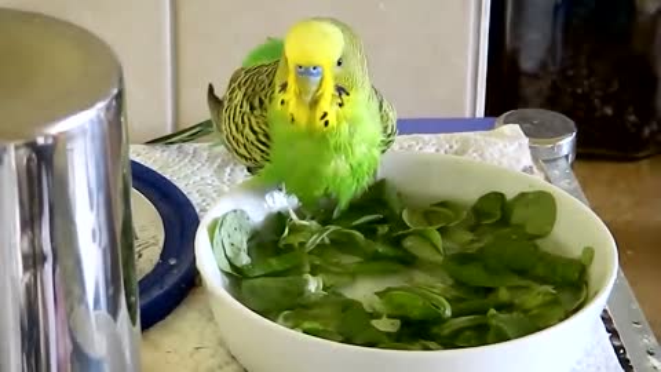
Measured from the camera, the metal lid at (544, 131) is 0.880m away.
Measured from the camera, the green and yellow parakeet at (305, 115) is 0.740m away.
Measured from the camera, the bowl rim at (417, 354) is 0.646m away.
Side to side, the width of the green and yellow parakeet at (305, 115) is about 0.067m.
Lengthwise, the metal lid at (544, 131) comes in at around 0.035m.
